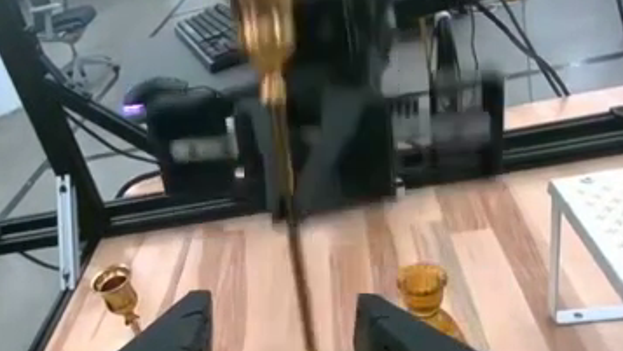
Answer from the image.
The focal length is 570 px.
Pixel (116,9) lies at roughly one hundred seventy-five inches from the camera.
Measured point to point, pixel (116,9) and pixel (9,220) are one hundred fifty-eight inches apart.
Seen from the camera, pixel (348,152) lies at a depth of eleven inches.
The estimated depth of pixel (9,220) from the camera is thirty-two inches.
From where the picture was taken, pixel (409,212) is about twenty-seven inches away.
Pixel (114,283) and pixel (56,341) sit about ten inches from each other.
